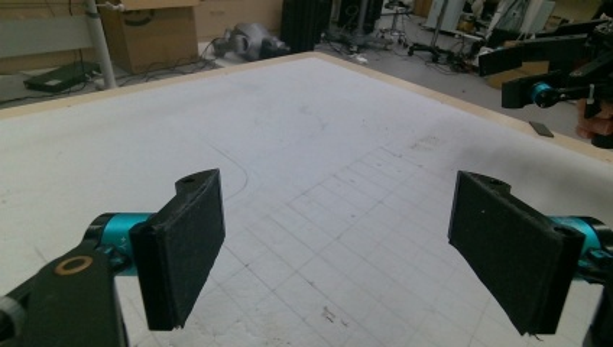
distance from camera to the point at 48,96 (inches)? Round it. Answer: Around 68 inches.
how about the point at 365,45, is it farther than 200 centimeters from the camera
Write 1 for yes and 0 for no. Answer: 1
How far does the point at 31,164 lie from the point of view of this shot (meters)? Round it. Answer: Around 0.25 meters.
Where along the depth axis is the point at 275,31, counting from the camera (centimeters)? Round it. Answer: Around 316 centimeters.
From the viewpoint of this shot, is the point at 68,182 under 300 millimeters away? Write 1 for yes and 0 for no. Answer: 1
